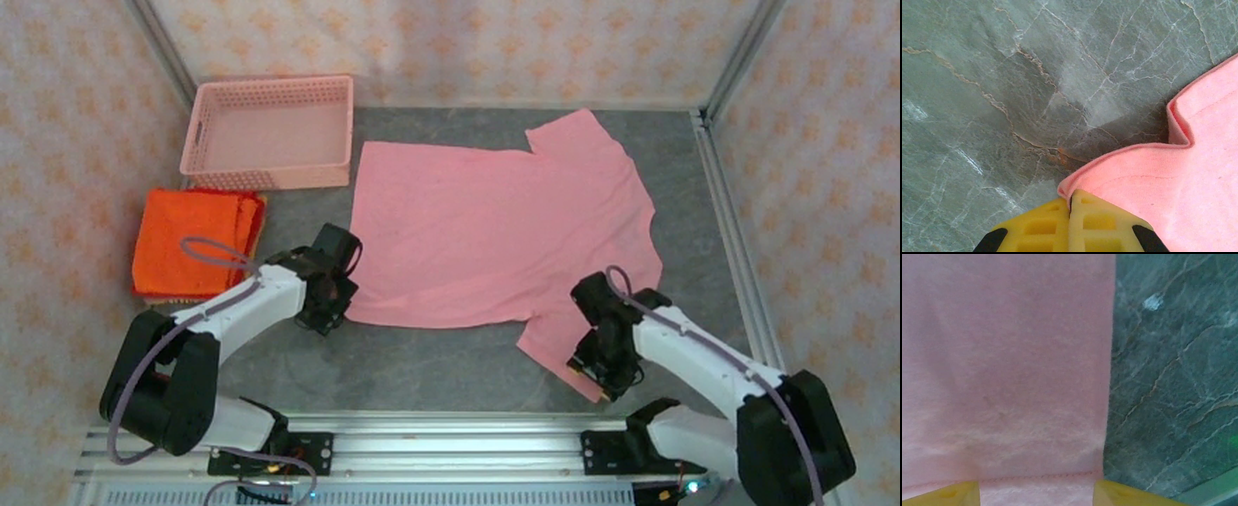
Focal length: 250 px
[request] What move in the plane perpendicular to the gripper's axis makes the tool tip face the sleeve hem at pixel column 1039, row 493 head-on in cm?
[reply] Right: 0.2 cm and down: 0.9 cm.
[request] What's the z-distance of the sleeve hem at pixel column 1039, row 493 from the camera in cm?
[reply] 10.4 cm.
